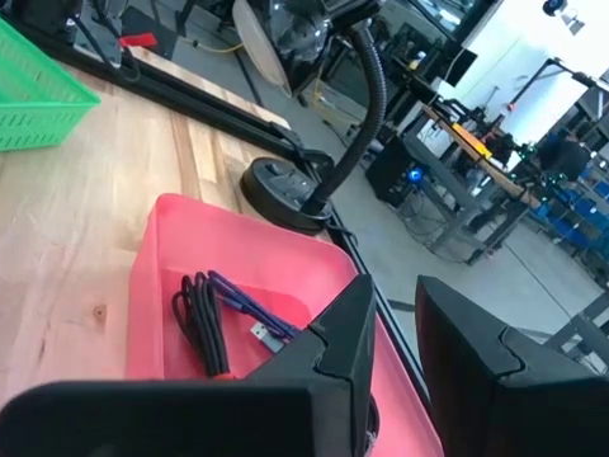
1. Compared with the green bin at (12,90), is the pink bin at (293,271) further right or left in the photo?
right
2. If the gripper moves 500 mm forward, will its fingertips overshoot the green bin at (12,90)? Write 1 for yes and 0 for no.
1
3. is the pink bin at (293,271) down or up from the green bin at (12,90) in the frame
down
